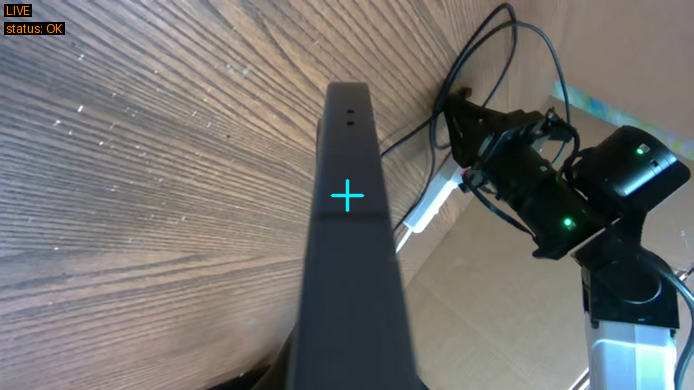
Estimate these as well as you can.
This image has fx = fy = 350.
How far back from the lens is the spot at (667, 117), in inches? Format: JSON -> {"estimate_in": 28.1}
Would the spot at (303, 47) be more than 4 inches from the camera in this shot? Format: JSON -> {"estimate": true}
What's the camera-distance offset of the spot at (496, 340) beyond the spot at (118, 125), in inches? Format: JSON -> {"estimate_in": 27.7}
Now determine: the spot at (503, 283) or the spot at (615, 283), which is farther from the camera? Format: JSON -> {"estimate": "spot at (503, 283)"}
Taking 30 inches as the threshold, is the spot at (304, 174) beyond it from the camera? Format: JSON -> {"estimate": false}
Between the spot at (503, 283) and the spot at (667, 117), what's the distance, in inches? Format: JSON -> {"estimate_in": 19.4}
